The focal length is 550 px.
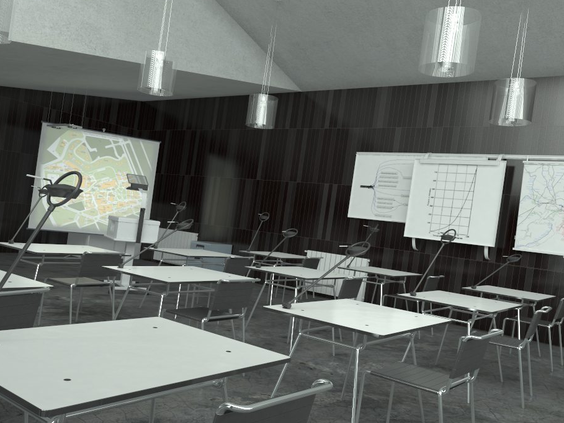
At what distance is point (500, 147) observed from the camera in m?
7.15

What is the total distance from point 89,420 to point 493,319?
3.20 m

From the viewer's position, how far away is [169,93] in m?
5.65

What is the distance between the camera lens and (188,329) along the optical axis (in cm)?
211

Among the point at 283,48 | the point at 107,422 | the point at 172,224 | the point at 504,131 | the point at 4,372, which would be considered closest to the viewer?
the point at 4,372

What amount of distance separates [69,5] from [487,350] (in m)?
5.66

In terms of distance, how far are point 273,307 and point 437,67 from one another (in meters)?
2.05

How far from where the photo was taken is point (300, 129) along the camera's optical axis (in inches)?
356

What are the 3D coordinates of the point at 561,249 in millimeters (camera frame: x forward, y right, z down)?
(6540, 3294, 443)

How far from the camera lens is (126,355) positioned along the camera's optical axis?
165 centimetres

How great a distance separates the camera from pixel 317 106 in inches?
350

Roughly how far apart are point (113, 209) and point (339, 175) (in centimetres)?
406

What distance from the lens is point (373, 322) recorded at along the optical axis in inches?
109

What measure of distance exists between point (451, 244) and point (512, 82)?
2.88m

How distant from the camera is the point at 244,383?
144 inches

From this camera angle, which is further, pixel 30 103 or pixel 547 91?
pixel 30 103

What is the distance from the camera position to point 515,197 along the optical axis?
22.9ft

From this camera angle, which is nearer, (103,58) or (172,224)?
(103,58)

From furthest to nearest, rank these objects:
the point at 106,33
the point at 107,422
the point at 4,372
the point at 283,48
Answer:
the point at 283,48, the point at 106,33, the point at 107,422, the point at 4,372

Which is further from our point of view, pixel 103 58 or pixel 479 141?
pixel 479 141

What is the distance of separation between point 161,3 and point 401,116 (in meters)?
3.65

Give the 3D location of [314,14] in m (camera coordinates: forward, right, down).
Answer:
(7.08, 0.42, -2.52)

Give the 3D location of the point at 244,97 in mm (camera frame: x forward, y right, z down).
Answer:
(9840, -666, -2032)
